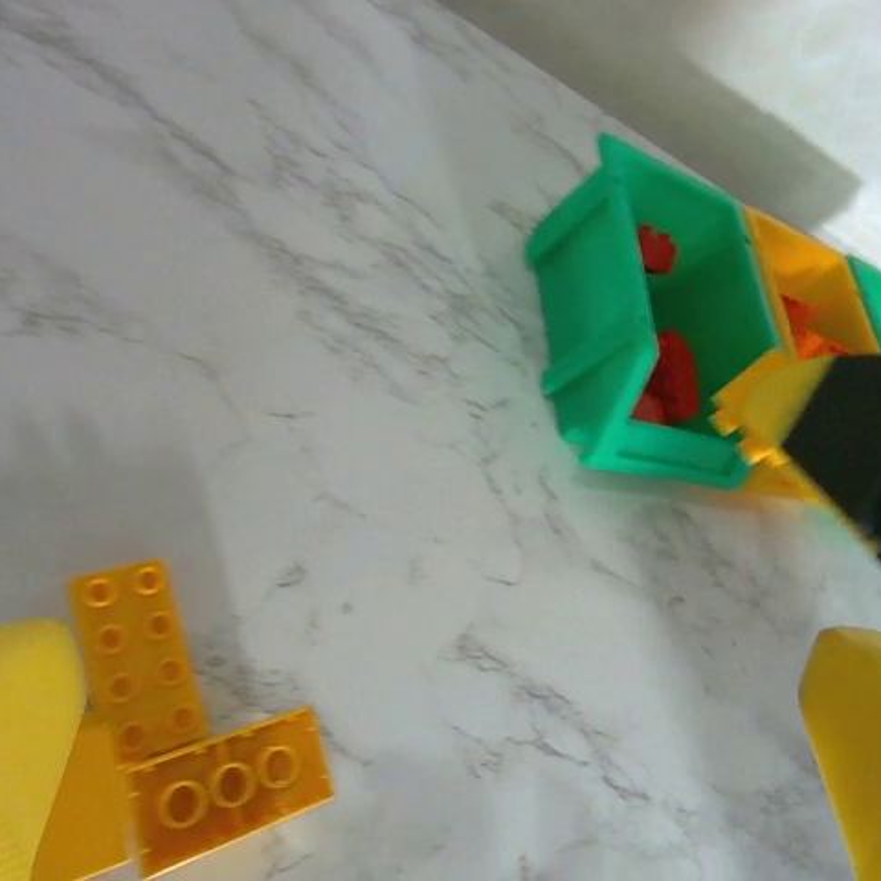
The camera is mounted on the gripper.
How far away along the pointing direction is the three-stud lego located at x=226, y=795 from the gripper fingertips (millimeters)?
74 millimeters
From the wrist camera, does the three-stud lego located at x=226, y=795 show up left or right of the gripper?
Left
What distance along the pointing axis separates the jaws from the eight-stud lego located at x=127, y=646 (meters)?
0.102 meters
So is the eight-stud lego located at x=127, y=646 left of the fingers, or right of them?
Left
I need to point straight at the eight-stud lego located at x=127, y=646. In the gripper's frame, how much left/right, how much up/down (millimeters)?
105 millimeters left, 105 millimeters down
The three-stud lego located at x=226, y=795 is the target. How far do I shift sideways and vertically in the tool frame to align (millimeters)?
69 millimeters left, 141 millimeters down
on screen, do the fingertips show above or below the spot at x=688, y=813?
Above
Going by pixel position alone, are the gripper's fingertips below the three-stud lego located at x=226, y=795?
No
